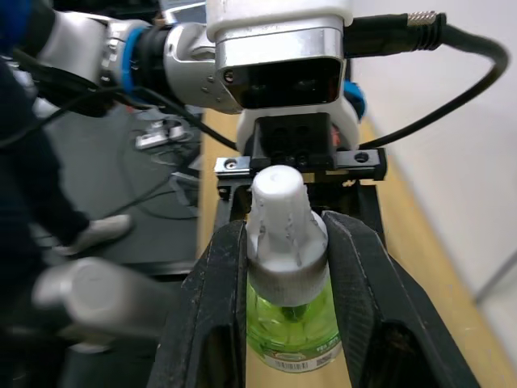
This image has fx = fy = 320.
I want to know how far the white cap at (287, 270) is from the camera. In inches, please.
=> About 3.4 inches
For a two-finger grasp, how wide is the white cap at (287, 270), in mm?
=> About 23 millimetres
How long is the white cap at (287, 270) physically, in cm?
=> About 4.4 centimetres
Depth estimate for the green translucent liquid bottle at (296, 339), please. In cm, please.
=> About 10.8 centimetres
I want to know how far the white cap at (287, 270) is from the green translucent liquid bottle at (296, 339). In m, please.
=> About 0.036 metres
